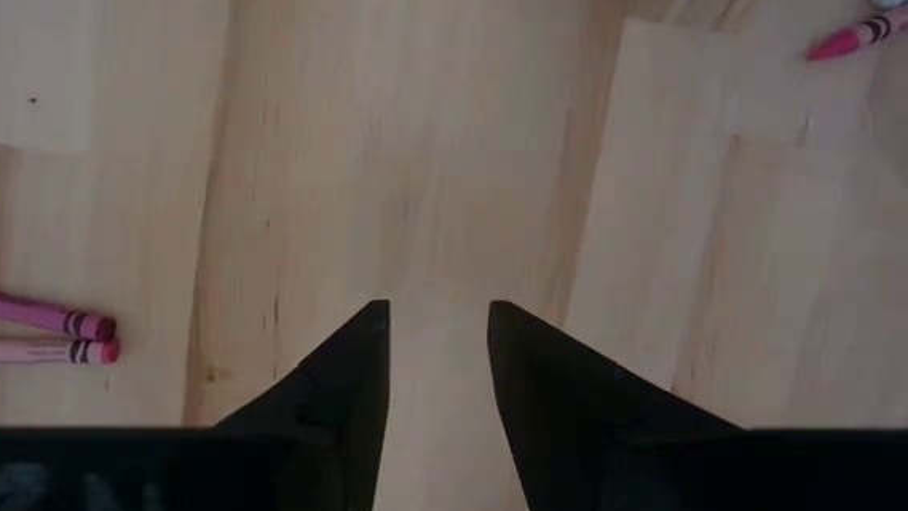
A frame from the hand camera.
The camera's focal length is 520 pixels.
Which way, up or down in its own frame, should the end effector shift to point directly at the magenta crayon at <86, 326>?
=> Down
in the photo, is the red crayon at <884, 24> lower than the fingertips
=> No
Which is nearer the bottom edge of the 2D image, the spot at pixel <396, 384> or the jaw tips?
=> The spot at pixel <396, 384>
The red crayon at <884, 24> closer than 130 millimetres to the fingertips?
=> No
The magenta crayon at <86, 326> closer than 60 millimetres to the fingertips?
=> No
